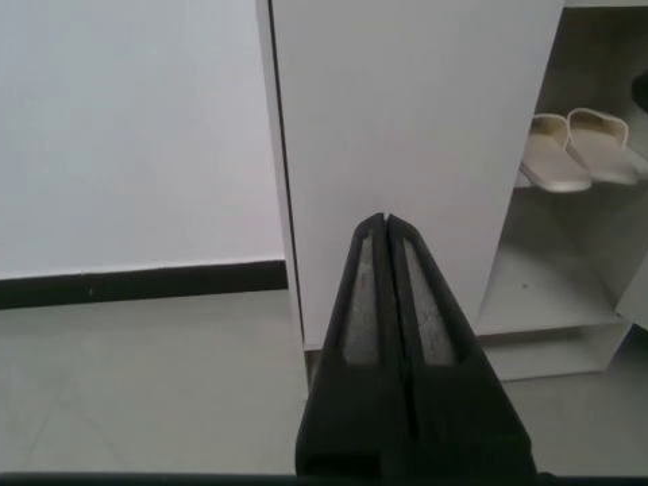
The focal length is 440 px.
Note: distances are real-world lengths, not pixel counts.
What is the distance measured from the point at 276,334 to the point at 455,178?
17.79 inches

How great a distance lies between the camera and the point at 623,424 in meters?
0.616

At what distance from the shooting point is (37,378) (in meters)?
0.718

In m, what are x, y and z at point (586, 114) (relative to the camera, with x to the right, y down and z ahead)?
(0.340, -0.167, 0.552)

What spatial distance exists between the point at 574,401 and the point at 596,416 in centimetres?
3.4

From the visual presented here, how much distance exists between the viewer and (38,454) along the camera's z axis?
2.054ft

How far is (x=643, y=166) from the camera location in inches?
20.43

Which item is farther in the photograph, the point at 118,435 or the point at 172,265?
the point at 172,265

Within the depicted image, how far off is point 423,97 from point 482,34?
0.065m

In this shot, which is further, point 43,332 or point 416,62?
point 43,332

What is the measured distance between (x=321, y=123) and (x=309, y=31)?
73mm

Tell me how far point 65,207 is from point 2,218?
0.101 m

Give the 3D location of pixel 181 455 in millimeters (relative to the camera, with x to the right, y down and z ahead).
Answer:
(-197, 294, 614)

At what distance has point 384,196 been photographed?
0.430 metres

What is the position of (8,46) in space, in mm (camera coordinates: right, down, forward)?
(-388, -242, 568)

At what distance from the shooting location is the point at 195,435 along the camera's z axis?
2.086 ft

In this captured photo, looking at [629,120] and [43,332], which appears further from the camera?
[43,332]

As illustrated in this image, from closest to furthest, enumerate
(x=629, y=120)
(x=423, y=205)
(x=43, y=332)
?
(x=423, y=205) → (x=629, y=120) → (x=43, y=332)

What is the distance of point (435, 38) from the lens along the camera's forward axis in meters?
0.343

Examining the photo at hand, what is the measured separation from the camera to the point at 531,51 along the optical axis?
35.5cm

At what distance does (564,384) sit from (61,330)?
2.768 feet

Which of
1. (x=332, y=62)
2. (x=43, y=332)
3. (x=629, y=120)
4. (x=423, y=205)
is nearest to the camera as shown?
(x=332, y=62)

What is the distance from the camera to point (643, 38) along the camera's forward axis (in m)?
0.535
